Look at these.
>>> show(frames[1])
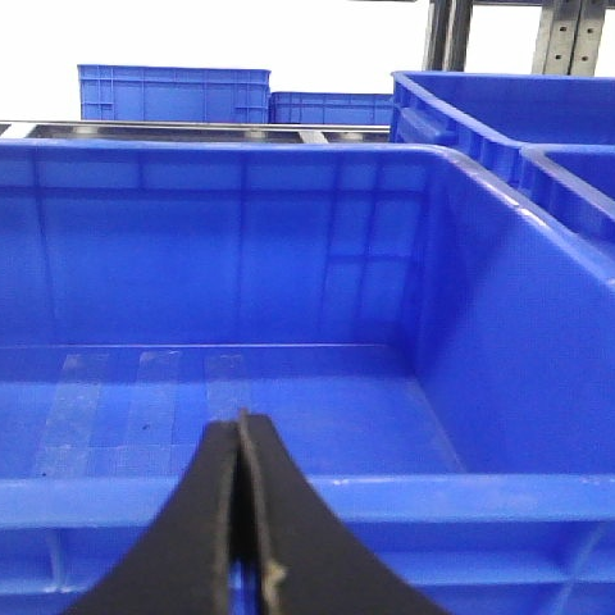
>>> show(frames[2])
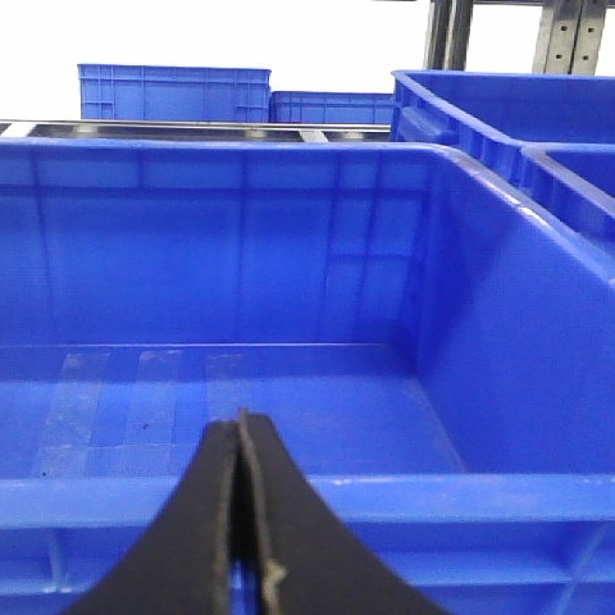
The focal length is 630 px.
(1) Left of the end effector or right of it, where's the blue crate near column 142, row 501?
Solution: I'm going with left.
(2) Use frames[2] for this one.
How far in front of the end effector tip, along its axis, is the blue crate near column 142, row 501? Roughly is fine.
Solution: Close to 18 millimetres.
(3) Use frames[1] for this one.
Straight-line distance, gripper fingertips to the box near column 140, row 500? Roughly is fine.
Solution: My estimate: 37 millimetres.
